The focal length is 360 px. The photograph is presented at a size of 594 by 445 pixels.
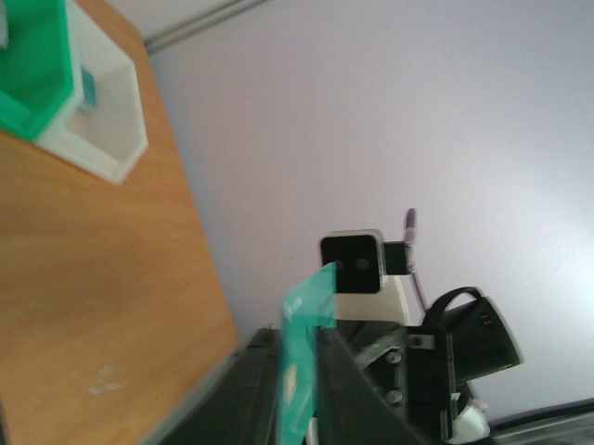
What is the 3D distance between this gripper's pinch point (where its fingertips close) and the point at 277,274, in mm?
671

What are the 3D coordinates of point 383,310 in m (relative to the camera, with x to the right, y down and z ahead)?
(0.057, 0.058, 0.231)

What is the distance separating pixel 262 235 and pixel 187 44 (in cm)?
46.6

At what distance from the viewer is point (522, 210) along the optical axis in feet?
2.270

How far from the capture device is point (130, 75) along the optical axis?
50.0cm

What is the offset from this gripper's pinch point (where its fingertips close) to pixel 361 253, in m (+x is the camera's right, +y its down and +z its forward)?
(0.044, -0.012, 0.143)

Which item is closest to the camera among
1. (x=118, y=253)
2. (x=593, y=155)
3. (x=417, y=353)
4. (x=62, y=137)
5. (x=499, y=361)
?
(x=417, y=353)

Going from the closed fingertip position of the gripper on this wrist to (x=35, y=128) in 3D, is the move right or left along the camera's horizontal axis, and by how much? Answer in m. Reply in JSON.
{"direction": "left", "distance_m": 0.251}

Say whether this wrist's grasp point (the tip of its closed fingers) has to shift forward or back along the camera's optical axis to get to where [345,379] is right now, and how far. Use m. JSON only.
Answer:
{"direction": "back", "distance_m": 0.029}

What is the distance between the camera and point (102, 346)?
38.9 centimetres

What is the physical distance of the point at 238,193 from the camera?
778 millimetres

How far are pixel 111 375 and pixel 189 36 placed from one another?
72.3 centimetres

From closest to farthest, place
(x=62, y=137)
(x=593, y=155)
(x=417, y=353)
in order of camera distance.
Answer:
(x=417, y=353) → (x=62, y=137) → (x=593, y=155)

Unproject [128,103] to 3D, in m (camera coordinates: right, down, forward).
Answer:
(-0.224, -0.157, 0.488)

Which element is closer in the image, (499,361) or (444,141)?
(499,361)

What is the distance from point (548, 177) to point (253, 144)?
58.3cm

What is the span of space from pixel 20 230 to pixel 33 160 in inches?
3.41

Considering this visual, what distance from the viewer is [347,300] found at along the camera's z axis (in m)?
0.239

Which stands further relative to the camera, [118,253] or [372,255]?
[118,253]

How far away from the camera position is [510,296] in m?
0.696

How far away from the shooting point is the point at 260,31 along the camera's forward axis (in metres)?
0.789

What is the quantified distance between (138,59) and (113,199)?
38.8 cm

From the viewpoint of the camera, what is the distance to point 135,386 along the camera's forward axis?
0.415 m

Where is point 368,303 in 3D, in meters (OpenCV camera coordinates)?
(0.048, 0.054, 0.235)

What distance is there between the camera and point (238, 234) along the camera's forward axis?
773 mm

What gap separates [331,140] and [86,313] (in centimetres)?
54.4

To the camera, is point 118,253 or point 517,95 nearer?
point 118,253
